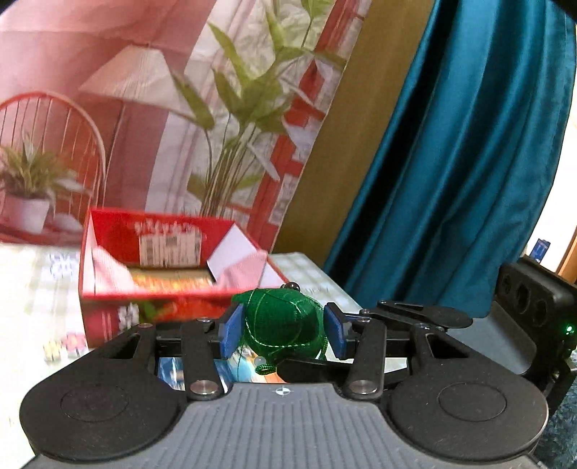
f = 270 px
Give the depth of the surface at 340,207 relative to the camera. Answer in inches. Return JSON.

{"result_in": 36}

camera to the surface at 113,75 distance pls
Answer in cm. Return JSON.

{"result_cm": 40}

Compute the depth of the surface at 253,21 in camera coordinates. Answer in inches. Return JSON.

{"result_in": 18}

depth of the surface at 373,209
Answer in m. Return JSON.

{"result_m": 0.89}

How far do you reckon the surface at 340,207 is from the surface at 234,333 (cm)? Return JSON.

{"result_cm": 84}

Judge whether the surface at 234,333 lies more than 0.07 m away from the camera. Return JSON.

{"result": true}

